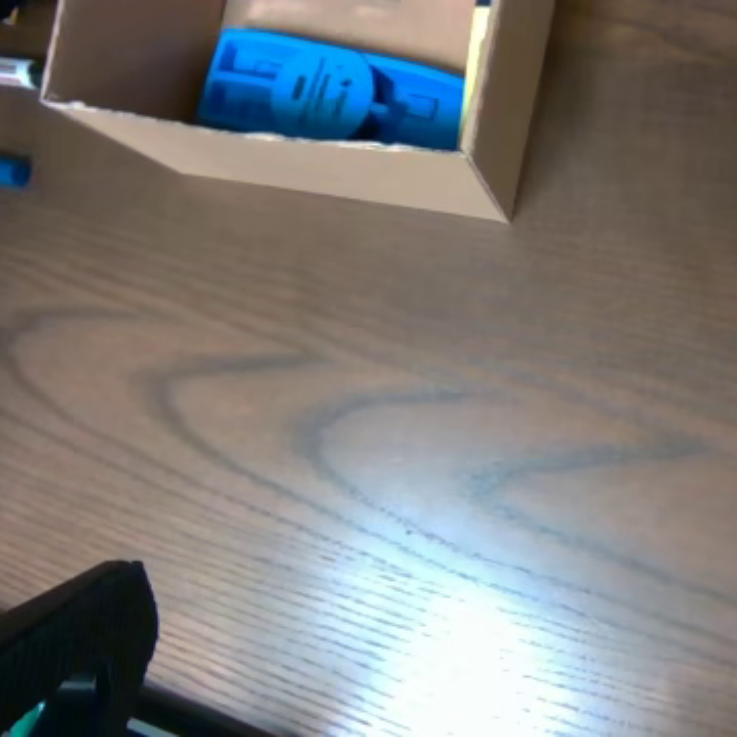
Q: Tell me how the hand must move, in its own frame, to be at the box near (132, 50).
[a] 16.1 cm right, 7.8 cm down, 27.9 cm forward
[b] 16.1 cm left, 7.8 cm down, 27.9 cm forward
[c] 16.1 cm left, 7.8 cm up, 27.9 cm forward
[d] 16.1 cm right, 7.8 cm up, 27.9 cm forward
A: c
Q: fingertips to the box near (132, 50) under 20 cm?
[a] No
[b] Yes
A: a
